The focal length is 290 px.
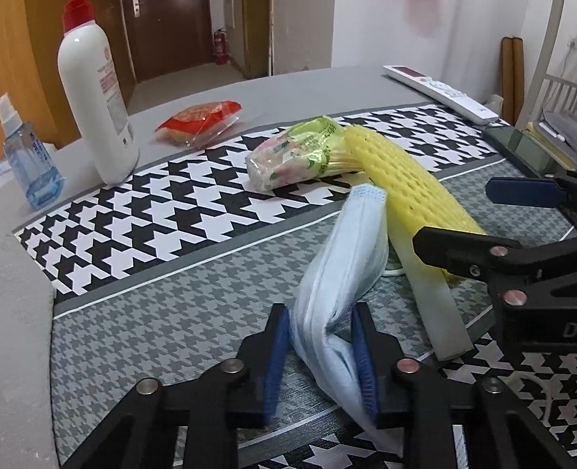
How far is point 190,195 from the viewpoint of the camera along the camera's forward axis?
20.9 centimetres

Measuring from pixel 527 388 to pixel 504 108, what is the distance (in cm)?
228.4

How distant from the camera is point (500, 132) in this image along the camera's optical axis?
9.89 inches

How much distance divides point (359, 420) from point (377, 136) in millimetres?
166

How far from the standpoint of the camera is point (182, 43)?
275.6 centimetres

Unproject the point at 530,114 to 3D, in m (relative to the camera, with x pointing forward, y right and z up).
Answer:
(0.851, 1.058, 0.550)

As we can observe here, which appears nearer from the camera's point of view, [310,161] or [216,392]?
[216,392]

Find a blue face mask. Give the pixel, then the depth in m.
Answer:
(345, 258), 0.119 m

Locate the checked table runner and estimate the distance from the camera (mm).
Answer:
[168, 323], 142 mm

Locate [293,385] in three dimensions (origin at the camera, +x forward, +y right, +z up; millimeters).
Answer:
(119, 1, -69)

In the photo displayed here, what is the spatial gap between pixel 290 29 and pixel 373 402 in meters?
1.757

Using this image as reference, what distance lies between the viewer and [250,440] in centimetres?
10.2

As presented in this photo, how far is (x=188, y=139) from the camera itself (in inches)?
9.64

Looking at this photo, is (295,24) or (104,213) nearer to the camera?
(104,213)

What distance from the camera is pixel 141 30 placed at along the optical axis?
2.407 m

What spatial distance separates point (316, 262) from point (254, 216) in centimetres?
7.9

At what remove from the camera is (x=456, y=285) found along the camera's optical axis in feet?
0.476

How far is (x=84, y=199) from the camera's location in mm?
219

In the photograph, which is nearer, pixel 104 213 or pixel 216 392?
pixel 216 392
